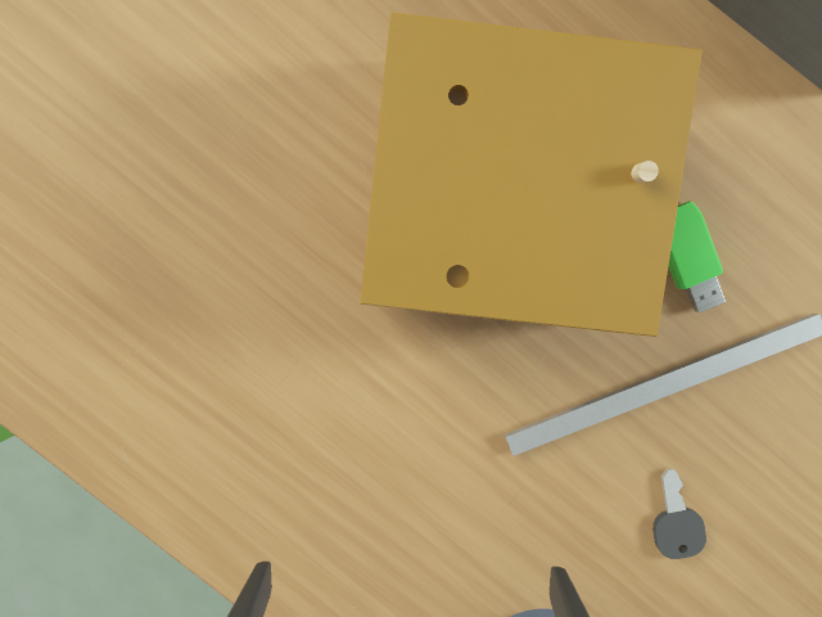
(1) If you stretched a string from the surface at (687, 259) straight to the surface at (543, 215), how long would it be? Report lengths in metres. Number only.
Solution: 0.09
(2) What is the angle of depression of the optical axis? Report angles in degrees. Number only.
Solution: 84
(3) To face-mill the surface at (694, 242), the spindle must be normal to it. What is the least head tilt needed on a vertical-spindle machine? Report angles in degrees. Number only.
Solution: 0
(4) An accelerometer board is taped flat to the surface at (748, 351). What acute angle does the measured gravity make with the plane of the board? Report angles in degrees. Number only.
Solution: 89
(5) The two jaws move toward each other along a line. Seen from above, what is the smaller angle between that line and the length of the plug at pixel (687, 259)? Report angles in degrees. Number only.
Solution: 66
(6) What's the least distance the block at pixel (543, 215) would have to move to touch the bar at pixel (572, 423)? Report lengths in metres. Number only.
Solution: 0.03
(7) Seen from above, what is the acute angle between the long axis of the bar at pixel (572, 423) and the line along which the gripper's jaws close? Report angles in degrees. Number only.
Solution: 23
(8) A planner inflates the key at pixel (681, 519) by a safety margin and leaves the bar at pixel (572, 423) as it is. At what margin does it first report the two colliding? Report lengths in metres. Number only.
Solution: 0.03
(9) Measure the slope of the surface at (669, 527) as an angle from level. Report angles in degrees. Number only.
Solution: 0
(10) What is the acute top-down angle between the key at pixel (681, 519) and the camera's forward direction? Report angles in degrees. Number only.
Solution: 7
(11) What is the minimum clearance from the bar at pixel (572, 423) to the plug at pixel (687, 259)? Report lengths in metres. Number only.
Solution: 0.02
